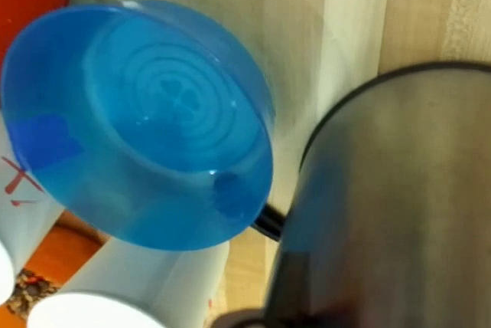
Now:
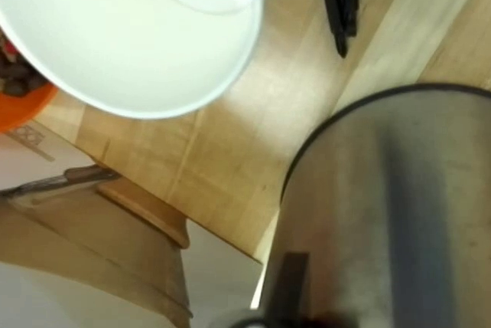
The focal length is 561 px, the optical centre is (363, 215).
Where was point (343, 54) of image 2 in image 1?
hidden
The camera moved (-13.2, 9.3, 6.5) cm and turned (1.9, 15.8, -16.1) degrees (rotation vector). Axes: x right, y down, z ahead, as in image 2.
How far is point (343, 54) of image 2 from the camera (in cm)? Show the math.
Same point in image 1: hidden, so can't triangulate
Depth ≈ 24.1 cm
